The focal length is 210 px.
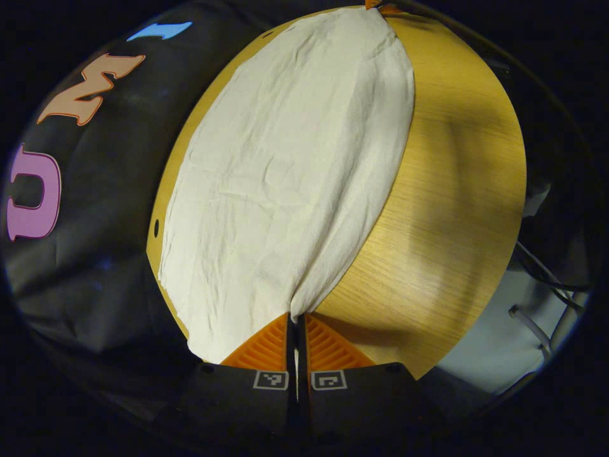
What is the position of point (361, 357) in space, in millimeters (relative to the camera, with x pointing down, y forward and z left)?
(71, 78, -29)

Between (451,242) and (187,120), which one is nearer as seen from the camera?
(451,242)

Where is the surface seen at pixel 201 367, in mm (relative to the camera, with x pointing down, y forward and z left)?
(69, 60, 45)

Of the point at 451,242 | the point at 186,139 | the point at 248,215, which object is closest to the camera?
the point at 451,242

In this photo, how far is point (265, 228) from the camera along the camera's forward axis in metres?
0.169

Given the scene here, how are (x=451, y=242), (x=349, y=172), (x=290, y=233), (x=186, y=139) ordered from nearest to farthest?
1. (x=451, y=242)
2. (x=349, y=172)
3. (x=290, y=233)
4. (x=186, y=139)

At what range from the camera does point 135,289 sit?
458mm

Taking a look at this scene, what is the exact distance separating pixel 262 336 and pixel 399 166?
144 mm

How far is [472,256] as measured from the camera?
0.082 metres

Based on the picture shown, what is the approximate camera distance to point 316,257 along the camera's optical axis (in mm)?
135

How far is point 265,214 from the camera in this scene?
17.1 centimetres

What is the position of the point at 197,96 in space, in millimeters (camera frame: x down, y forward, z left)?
(-498, 466, 348)

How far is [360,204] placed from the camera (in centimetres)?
12.3

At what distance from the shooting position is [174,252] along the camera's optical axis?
11.98 inches

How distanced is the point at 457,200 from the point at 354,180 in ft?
0.218

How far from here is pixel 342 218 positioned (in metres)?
0.128

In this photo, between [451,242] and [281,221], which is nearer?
[451,242]

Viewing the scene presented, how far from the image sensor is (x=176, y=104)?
1.389ft

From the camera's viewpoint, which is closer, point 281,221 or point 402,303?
point 402,303

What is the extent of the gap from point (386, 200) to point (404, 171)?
0.080 ft

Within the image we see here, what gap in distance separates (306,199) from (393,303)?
0.100 meters
